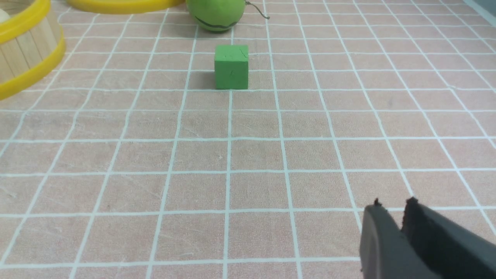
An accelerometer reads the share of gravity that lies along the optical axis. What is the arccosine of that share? Approximately 48°
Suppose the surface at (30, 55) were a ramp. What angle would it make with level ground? Approximately 89°
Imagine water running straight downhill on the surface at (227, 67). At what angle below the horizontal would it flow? Approximately 89°
